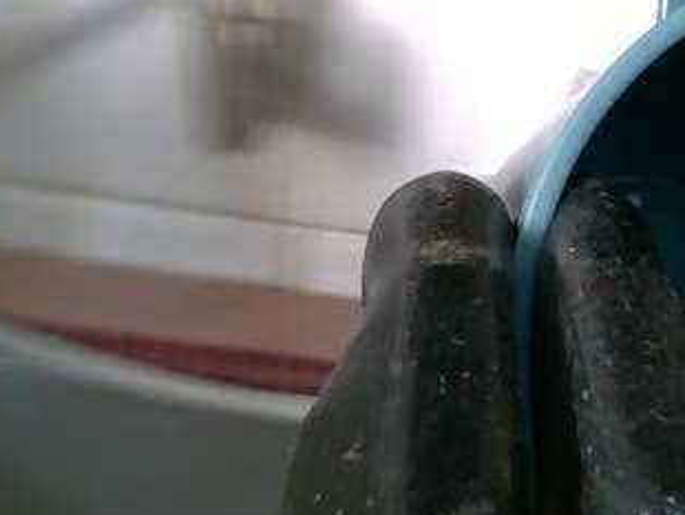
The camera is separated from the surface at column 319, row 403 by 61 mm.
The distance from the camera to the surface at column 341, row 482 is 53 mm.
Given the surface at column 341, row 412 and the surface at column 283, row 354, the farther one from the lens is the surface at column 283, row 354.
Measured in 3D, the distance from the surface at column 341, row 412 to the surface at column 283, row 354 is 369 mm.
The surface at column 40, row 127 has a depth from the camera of 448 mm.
